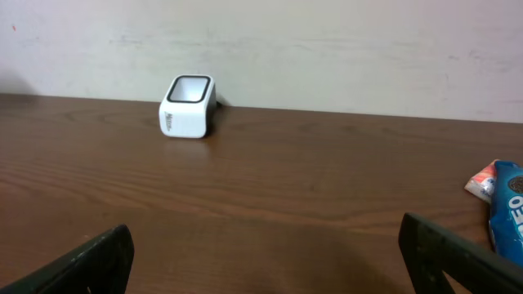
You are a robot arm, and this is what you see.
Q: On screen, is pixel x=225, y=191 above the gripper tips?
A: Yes.
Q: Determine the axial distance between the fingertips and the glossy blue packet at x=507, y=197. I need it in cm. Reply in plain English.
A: Measured along the approach axis, the fingertips are short of the glossy blue packet at x=507, y=197 by 18.1 centimeters.
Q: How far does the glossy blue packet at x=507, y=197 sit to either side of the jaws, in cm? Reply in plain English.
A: The lateral offset of the glossy blue packet at x=507, y=197 from the gripper fingertips is 28.5 centimeters right.
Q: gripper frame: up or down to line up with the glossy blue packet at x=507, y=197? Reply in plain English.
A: To aim directly at the glossy blue packet at x=507, y=197, the end effector must shift, in its own frame, down.
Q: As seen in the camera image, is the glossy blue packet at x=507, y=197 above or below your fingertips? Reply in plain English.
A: In the camera image, the glossy blue packet at x=507, y=197 is above the fingertips.
